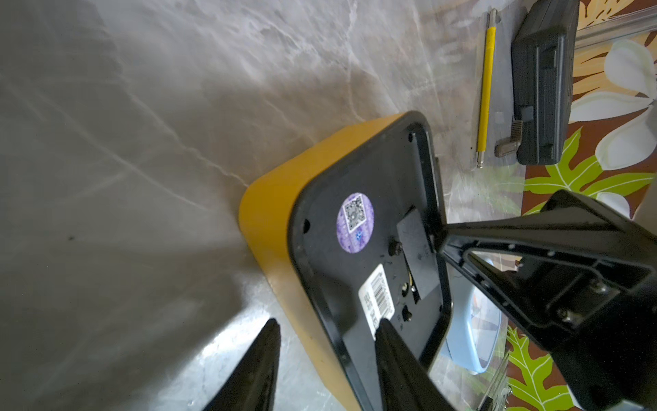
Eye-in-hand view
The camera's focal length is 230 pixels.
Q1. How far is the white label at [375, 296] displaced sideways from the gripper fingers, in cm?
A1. Right by 2.3 cm.

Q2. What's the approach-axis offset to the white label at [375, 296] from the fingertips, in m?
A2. 0.017 m.

